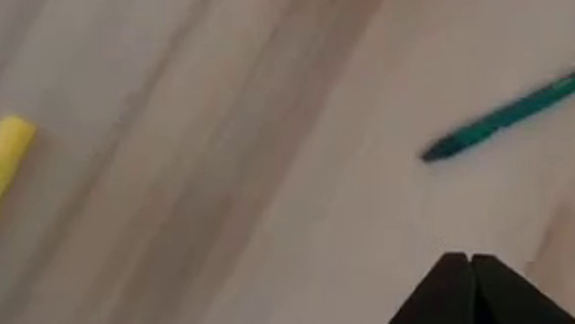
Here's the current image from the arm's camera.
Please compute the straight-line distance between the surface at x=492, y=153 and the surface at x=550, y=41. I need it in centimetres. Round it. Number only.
6

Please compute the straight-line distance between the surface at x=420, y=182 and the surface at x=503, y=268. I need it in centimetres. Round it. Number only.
14

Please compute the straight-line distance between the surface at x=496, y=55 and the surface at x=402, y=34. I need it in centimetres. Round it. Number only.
4

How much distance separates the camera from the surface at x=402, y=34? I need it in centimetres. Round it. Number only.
23

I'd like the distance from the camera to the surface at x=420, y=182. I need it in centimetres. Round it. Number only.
23

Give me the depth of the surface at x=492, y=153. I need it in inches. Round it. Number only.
10

